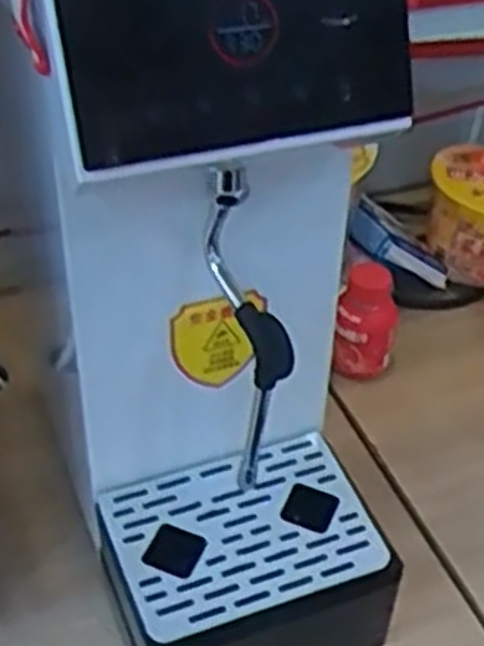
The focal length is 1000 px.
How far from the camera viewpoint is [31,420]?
0.910m

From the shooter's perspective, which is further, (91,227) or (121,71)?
(91,227)

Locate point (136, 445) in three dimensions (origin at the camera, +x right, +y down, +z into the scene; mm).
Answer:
(-74, 85, 701)

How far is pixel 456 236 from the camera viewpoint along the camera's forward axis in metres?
1.021

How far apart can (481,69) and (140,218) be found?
684 millimetres

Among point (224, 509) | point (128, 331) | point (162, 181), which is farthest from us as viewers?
point (224, 509)

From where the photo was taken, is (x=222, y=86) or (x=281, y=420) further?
(x=281, y=420)

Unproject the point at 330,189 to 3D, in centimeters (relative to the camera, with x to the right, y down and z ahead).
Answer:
(5.3, -8.0, 59.7)

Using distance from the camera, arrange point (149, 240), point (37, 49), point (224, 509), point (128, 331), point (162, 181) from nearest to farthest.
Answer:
point (37, 49), point (162, 181), point (149, 240), point (128, 331), point (224, 509)

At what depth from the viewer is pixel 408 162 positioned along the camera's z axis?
115.8 cm

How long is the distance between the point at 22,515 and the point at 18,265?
1.001ft

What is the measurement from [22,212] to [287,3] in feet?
1.803

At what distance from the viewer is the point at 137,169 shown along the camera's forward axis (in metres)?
0.496

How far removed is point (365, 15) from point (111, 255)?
193 millimetres

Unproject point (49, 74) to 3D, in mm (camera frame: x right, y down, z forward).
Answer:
(-90, -116, 477)

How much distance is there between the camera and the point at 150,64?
472 mm

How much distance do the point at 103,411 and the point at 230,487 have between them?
11.0 centimetres

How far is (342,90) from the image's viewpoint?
20.02 inches

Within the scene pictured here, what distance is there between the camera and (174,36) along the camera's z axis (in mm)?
471

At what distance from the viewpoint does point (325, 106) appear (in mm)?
507

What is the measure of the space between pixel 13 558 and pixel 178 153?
1.415 ft

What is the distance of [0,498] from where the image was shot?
2.792 ft

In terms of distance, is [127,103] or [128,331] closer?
[127,103]
